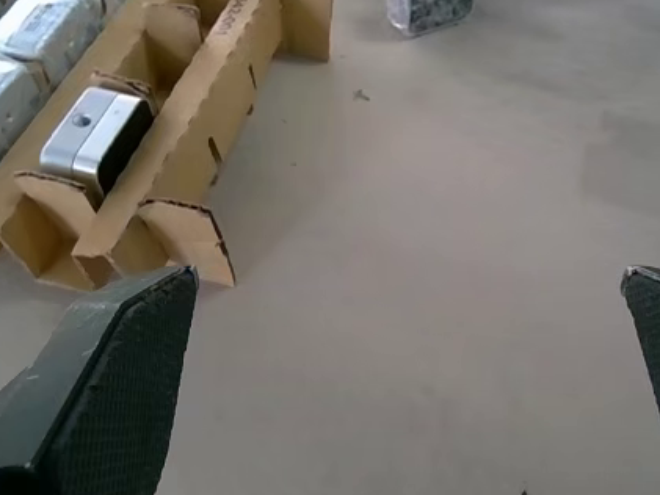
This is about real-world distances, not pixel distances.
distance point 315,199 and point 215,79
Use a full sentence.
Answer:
A string stretched from point 315,199 to point 215,79 would measure 0.061 m.
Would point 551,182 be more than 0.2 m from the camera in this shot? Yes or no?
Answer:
yes
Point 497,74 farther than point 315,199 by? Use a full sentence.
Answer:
From the viewpoint, point 497,74 is farther than point 315,199 by approximately 0.043 m.
